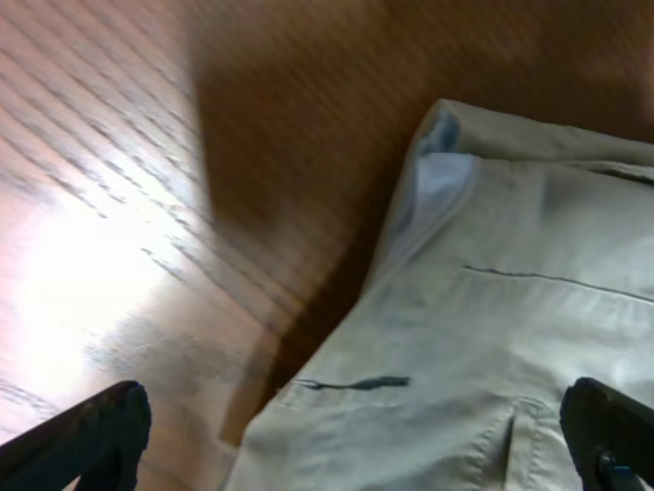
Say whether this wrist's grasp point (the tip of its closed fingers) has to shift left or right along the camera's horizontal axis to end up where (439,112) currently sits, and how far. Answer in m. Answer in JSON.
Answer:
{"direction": "right", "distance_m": 0.031}

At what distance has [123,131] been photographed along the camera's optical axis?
0.458 feet

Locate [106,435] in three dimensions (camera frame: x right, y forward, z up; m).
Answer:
(-0.040, 0.083, -0.035)

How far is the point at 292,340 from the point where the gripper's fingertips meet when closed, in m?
0.083

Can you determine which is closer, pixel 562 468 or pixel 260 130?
pixel 260 130

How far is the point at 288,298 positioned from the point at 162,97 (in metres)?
0.080

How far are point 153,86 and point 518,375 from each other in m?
0.184

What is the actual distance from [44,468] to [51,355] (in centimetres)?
11.1

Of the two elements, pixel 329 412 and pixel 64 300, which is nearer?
pixel 64 300

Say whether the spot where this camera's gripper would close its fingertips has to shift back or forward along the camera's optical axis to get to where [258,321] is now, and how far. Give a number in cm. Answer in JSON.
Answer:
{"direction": "forward", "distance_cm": 7.5}

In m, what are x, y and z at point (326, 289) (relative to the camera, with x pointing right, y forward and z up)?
(0.000, 0.169, -0.017)

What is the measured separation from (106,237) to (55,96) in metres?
0.045

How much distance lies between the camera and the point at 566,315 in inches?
7.21

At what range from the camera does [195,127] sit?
0.142 metres

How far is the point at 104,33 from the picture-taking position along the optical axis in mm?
129

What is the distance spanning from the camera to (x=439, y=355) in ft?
0.597

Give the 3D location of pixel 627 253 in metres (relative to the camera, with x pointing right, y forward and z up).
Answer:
(0.126, 0.176, -0.003)

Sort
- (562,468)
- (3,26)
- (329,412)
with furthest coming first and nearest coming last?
(562,468) > (329,412) > (3,26)

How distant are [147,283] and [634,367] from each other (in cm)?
21.7

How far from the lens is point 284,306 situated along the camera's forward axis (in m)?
0.169

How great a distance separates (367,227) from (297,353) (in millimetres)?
59

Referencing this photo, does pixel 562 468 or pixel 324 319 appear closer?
pixel 324 319

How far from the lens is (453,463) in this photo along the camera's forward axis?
0.672 feet

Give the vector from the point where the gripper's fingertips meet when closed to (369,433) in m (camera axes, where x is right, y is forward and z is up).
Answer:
(0.013, 0.095, -0.047)

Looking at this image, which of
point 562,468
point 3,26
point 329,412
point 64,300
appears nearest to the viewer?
point 3,26

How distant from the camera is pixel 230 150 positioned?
14.6 cm

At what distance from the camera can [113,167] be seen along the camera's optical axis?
14.3 centimetres
